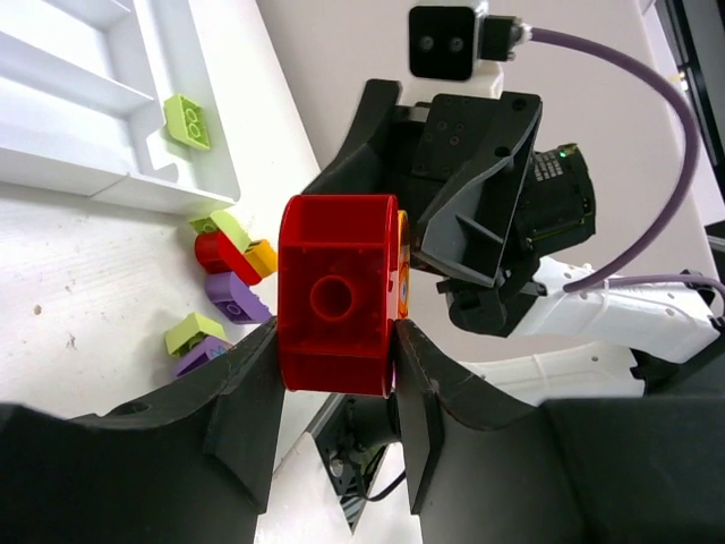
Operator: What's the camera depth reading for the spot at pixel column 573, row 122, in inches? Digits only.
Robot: 27.4
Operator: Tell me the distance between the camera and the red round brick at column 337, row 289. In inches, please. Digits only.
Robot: 5.3
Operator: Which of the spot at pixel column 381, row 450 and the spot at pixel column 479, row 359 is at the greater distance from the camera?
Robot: spot at pixel column 479, row 359
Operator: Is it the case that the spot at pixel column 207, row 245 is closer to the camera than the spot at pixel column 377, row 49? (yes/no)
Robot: yes
